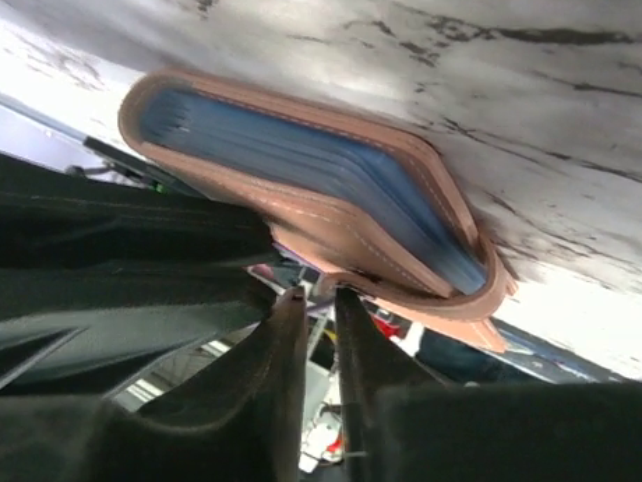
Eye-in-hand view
> I'm trying to figure out how much farther back the point at <57, 113> is than the point at <184, 228>. Any idea (cm)?
approx. 32.5 cm
> In the actual world, the point at <272, 415> is how far from the point at <184, 228> (cm)?
approx. 4.3 cm
> What's the camera's distance to the point at <272, 415> (cm)?
approx. 8.7 cm
> Could you estimate how much farther the point at <632, 306> is from the camera than the point at <493, 106> (cm)?
approx. 6.9 cm
> Let me know the depth of the point at <286, 415>. (Unit: cm)
approx. 10.6 cm
> Please tell me the depth of the point at <124, 109> as seen from the camera. (Unit: cm)
approx. 12.6 cm
> If I drew a straight line from the point at <57, 113> to the point at <286, 415>, how long would it be (cm)?
approx. 40.9 cm
